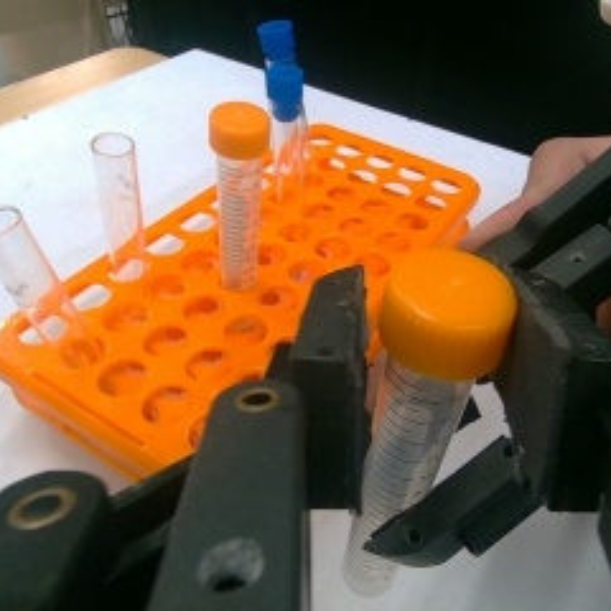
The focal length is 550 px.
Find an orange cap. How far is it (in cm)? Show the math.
Pixel: (446, 316)
Endpoints: (386, 294), (507, 334)
Span in the image = √((507 - 386)² + (334 - 294)²) = 127 px
Real span ≈ 2.1 cm
Depth = focal length × real span / span in the image = 550 × 2.1 / 127 = 9.1 cm
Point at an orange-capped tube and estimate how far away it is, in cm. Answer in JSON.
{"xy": [238, 118], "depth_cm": 18.9}
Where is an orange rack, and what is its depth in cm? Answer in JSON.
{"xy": [189, 334], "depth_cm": 22.5}
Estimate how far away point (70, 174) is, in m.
0.38
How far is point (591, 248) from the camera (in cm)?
13.5
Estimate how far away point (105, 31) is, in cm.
159.3
